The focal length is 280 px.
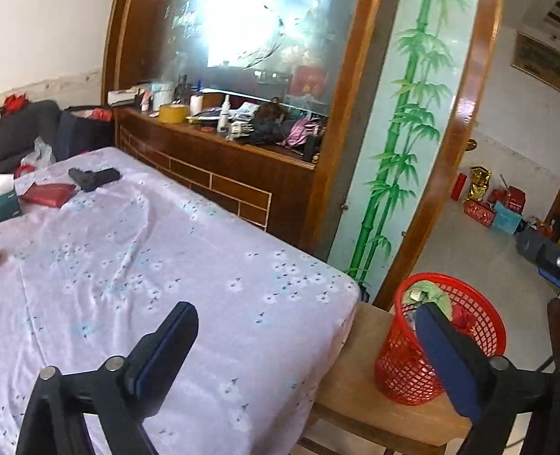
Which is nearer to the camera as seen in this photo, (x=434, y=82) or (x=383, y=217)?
(x=434, y=82)

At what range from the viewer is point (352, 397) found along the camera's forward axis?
0.414 m

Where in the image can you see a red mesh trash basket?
(470,332)

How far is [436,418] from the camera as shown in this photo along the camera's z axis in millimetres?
348

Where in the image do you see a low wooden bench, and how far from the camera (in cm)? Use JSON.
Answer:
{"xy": [354, 381], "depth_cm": 42.5}

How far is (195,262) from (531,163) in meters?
4.197

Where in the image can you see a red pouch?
(48, 194)

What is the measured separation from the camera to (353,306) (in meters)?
0.403

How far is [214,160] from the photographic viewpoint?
30.21 inches

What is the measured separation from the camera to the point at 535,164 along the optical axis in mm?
2450

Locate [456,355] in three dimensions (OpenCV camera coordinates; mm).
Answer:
(55, 41, 67)

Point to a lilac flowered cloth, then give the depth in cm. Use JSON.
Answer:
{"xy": [153, 278], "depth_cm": 37.4}

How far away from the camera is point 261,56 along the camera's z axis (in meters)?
0.747

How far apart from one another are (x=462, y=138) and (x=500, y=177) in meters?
3.671

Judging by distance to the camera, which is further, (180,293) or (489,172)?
(489,172)

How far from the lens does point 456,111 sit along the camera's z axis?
15.91 inches

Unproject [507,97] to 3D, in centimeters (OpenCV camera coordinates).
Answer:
(299.9, -177.2, 241.8)

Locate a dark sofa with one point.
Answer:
(1,139)

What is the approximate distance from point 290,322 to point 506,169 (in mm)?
4016

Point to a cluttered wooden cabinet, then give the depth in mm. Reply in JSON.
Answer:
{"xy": [238, 139], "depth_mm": 695}

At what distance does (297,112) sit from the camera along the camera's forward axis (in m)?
0.750

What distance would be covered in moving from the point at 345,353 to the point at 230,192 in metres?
0.541

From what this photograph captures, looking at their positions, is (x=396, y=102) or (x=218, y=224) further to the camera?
(x=396, y=102)
